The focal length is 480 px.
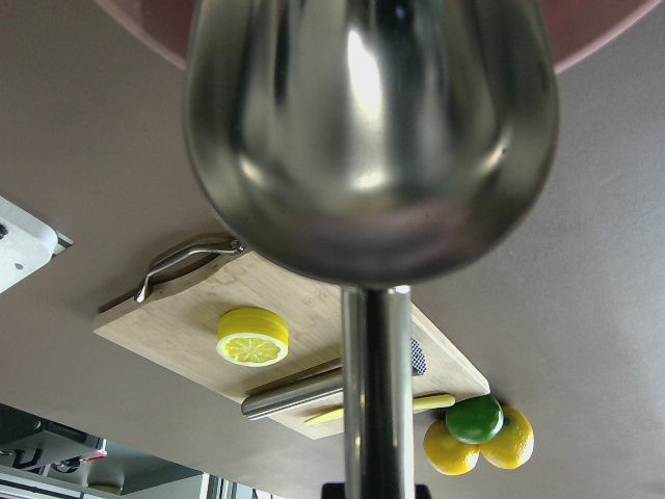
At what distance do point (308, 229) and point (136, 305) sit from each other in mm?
340

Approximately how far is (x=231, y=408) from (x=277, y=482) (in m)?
0.321

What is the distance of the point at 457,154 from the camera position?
0.287 feet

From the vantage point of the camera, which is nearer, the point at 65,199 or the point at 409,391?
the point at 409,391

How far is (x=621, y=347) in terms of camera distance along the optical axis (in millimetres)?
482

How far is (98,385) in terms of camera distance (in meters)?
0.526

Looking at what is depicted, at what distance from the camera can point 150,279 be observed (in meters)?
0.382

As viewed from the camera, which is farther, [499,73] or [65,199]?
[65,199]

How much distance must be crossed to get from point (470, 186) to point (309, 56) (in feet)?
0.123

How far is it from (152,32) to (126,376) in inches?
17.76

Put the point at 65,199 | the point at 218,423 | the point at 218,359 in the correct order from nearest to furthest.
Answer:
the point at 65,199, the point at 218,359, the point at 218,423

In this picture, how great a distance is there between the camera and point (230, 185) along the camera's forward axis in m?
0.095

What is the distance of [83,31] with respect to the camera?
237mm

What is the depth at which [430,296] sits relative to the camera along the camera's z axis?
1.346 ft

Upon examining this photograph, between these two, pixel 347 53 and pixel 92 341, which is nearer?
pixel 347 53

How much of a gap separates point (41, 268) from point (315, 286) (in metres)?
0.215

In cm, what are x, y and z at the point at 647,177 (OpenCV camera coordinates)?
(20.5, -4.6, 31.3)

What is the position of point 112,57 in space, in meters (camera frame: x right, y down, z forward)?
(-0.114, -0.098, 0.247)

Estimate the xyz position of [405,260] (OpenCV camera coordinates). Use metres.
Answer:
(0.014, 0.002, 0.093)

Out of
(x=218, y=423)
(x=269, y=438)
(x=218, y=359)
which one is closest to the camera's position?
(x=218, y=359)

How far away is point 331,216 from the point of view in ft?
0.292

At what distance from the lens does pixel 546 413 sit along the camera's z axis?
0.606m

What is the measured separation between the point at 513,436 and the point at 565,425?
0.479 ft
